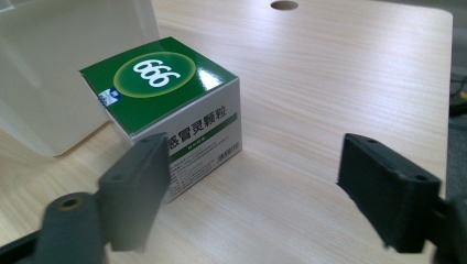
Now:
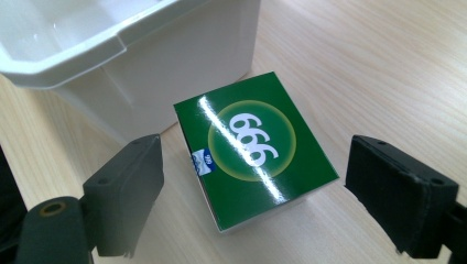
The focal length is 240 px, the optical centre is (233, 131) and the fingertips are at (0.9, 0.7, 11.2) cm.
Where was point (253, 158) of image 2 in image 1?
[157, 82]
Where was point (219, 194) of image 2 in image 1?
[127, 112]
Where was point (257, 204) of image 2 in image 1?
[164, 108]
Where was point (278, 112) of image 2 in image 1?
[178, 54]
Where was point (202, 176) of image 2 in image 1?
[109, 106]
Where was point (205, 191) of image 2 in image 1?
[114, 117]
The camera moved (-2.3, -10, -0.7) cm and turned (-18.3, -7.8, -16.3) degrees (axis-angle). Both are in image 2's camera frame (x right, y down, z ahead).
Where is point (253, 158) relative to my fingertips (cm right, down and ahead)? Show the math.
In image 1: (157, 82)
Lens distortion: small
With the camera's turn undone = (157, 82) rotated by (18.3, 7.8, 16.3) degrees = (214, -21)
Disparity in y = -21 - 158 = -179 px
Pixels from centre = -21 - 131 = -152 px
Depth = (focal length * move down - pixels from centre * move ahead) / disparity = (240 * (-10) - (-152) * (-0.7)) / (-179) = (-2400 - 106.4) / (-179) = -2506.4 / (-179) = 14.0 cm
Right of the camera = (x - centre x) * depth / focal length = (253 - 233) * 14.0 / 240 = 1.2 cm
Down from the camera = (y - centre y) * depth / focal length = (158 - 131) * 14.0 / 240 = 1.6 cm
From the fingertips = (right, down, depth) - fingertips = (1.2, 1.6, 14.0) - (0.9, 0.7, 11.2) = (0.3, 0.9, 2.8) cm
Is that point where the fingertips would close? no
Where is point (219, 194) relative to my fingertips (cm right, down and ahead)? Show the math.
In image 1: (127, 112)
Lens distortion: small
With the camera's turn undone = (127, 112) rotated by (18.3, 7.8, 16.3) degrees = (177, 7)
Disparity in y = 7 - 194 = -187 px
Pixels from centre = 7 - 131 = -124 px
Depth = (focal length * move down - pixels from centre * move ahead) / disparity = (240 * (-10) - (-124) * (-0.7)) / (-187) = (-2400 - 86.8) / (-187) = -2486.8 / (-187) = 13.3 cm
Right of the camera = (x - centre x) * depth / focal length = (219 - 233) * 13.3 / 240 = -0.8 cm
Down from the camera = (y - centre y) * depth / focal length = (194 - 131) * 13.3 / 240 = 3.5 cm
From the fingertips = (right, down, depth) - fingertips = (-0.8, 3.5, 13.3) - (0.9, 0.7, 11.2) = (-1.7, 2.8, 2.1) cm
Is that point where the fingertips would close? no
